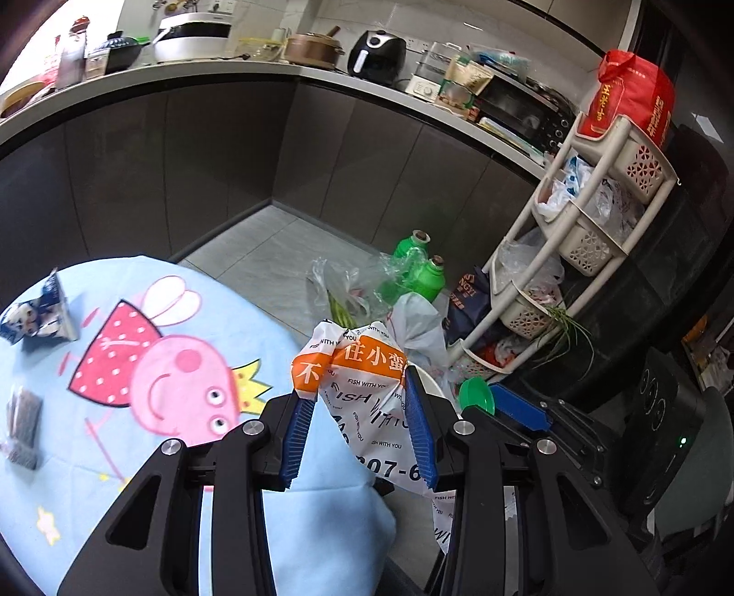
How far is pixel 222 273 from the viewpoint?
1.039 meters

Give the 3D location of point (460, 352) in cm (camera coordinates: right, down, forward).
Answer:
(33.8, 14.7, 90.4)

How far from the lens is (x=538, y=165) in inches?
32.70

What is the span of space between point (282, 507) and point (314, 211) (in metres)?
1.388

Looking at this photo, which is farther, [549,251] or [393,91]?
[393,91]

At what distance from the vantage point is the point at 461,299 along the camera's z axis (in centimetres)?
96.4

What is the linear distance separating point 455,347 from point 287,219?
104.7 cm

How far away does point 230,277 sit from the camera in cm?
104.5

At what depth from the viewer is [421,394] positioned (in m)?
0.099

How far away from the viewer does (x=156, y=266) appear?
0.288 m

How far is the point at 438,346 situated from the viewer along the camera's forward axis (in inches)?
35.41

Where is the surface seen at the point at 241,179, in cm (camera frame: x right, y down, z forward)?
(-53.1, -58.0, 109.7)

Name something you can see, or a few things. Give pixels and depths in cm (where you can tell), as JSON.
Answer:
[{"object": "white basket rack", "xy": [573, 239], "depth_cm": 54.0}, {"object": "small grey wrapper", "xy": [23, 423]}]

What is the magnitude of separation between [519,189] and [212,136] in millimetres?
1195

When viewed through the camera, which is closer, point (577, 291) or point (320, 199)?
point (577, 291)

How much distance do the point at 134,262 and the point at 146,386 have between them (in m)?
0.181

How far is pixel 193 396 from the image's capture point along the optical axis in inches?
8.52

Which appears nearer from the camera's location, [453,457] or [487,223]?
[453,457]
